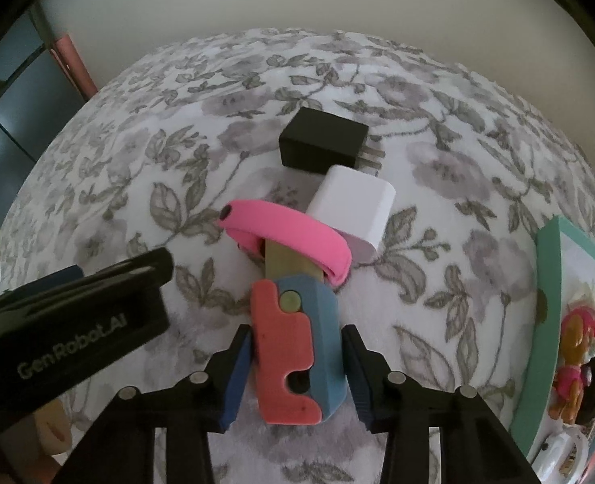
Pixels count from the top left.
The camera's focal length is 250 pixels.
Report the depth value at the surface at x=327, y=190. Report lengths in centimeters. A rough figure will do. 13 centimeters.
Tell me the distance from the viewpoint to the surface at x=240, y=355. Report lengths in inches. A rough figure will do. The depth is 3 inches.
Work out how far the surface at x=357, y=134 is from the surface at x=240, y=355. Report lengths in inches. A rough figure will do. That's roughly 6 inches.
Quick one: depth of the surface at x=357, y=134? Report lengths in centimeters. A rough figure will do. The depth is 15 centimeters.
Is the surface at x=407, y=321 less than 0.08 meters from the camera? no
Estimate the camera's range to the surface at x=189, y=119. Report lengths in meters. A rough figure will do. 0.22 meters from the camera.
